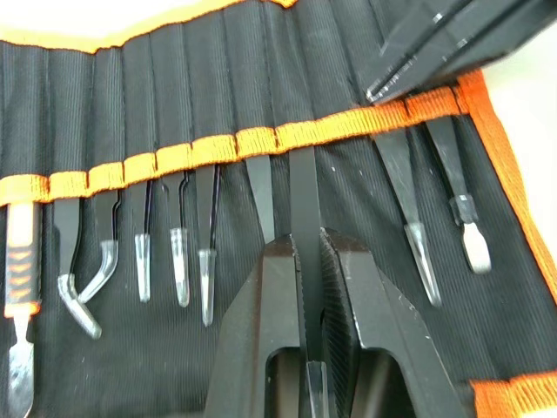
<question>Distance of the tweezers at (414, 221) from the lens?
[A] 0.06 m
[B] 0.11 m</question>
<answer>B</answer>
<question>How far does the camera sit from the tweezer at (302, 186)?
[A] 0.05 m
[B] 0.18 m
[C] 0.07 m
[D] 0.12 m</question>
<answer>D</answer>
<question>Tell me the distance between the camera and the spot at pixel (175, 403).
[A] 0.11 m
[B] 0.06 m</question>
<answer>A</answer>
